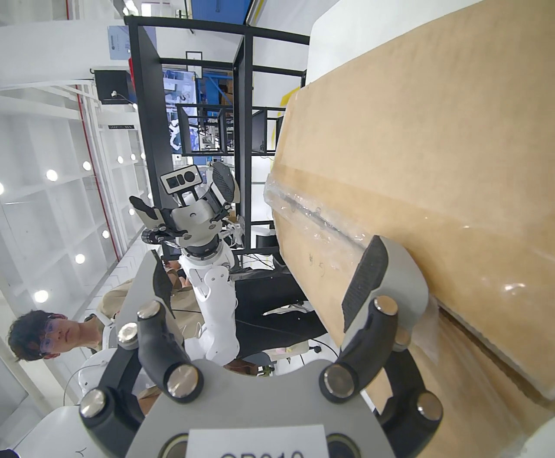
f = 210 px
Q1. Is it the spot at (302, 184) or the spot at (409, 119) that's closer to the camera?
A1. The spot at (409, 119)

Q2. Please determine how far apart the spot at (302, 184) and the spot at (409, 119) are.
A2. 13.2 cm

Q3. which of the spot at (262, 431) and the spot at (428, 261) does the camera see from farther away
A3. The spot at (428, 261)

